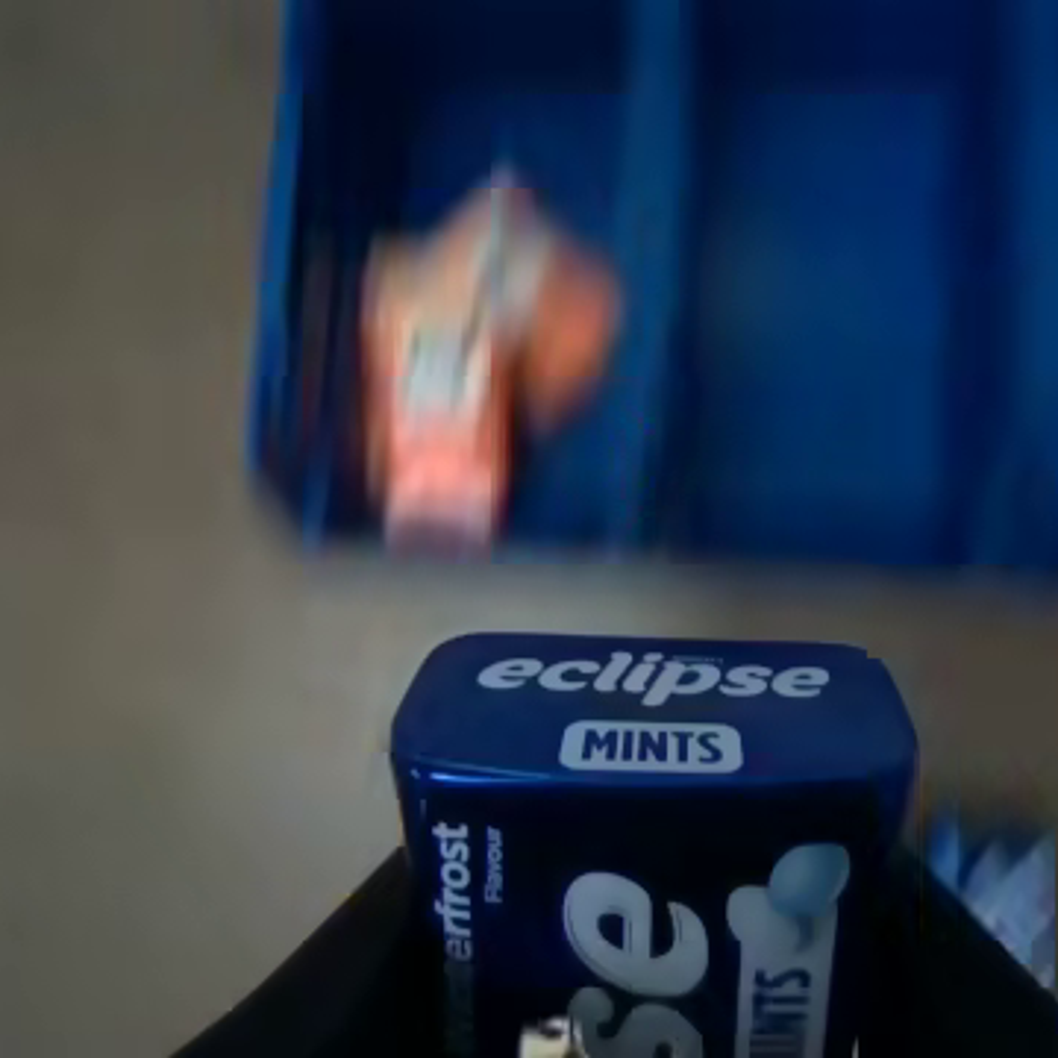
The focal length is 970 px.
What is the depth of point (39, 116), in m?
0.332
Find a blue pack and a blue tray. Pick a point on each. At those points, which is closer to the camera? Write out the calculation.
Blue pack: pixel (656, 783), depth ≈ 6.0 cm
Blue tray: pixel (1035, 245), depth ≈ 29.0 cm
Depths: 6.0 < 29.0
Closer to the camera: blue pack
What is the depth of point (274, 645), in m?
0.311
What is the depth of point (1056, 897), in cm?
29.1
